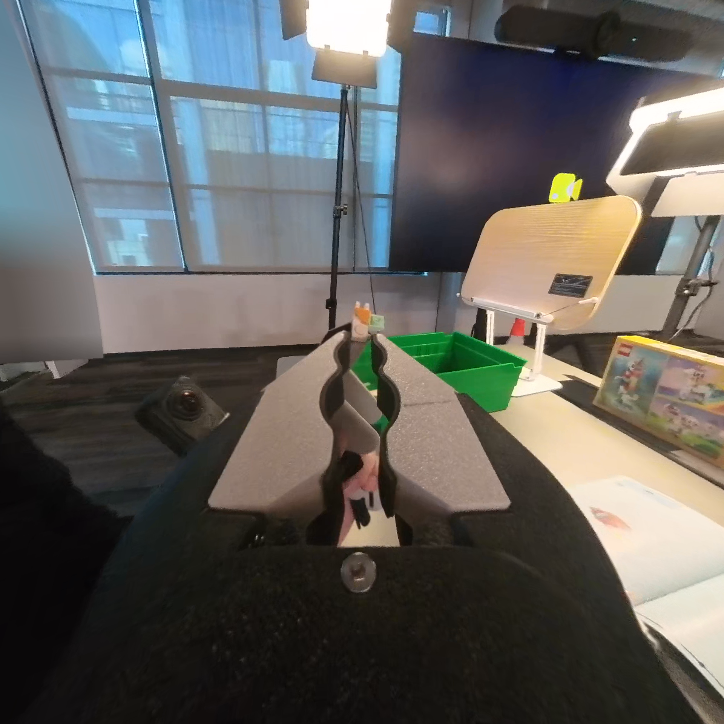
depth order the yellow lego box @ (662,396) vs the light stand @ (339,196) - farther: The light stand.
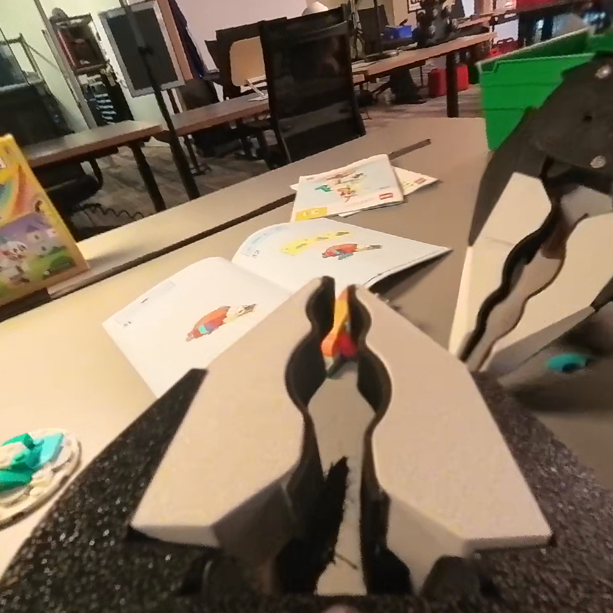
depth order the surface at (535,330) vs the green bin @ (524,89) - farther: The green bin @ (524,89).
